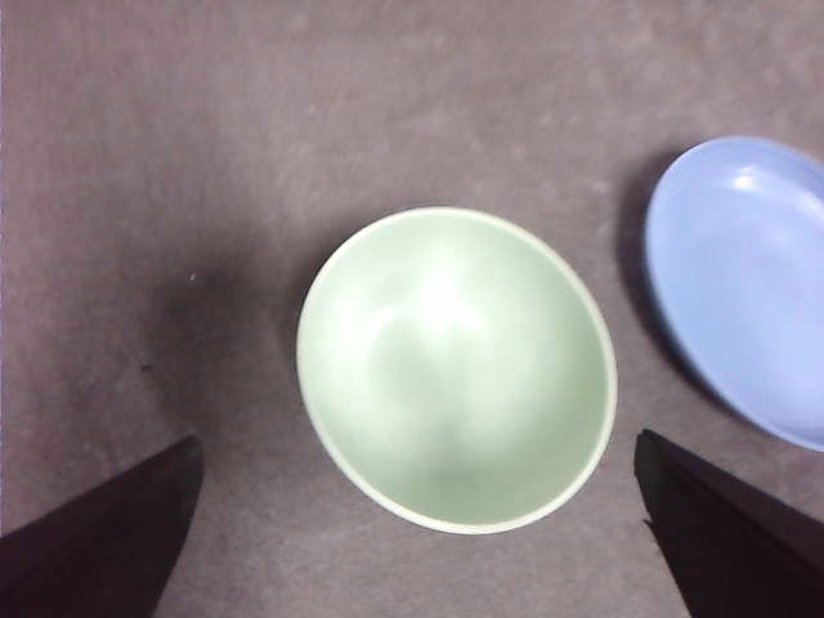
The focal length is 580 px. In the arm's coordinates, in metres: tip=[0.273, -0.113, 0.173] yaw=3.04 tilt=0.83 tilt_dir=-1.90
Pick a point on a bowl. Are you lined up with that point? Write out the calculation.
Bowl: pixel (457, 367)
Where the gripper would land, going straight down: (341, 522)
Gap right in the image ≈ 0.054 m
Gap up in the image ≈ 0.073 m
Image right, in the arm's axes = (cos(yaw), sin(yaw)) = (cos(3.04), sin(3.04)) = (-0.995, 0.101)
Image up, in the arm's axes = (-sin(yaw), cos(yaw)) = (-0.101, -0.995)
Move = gap right × image right + gap up × image up = 0.054 × (-0.995, 0.101) + 0.073 × (-0.101, -0.995) = (-0.061, -0.067) m
New position = tip + move = (0.273, -0.113) + (-0.061, -0.067) = (0.212, -0.180) m
Length of the move = √((-0.061)² + (-0.067)²) = 0.091 m
Lined up (within 0.02 m)? 0.091 ≥ 0.02, so no
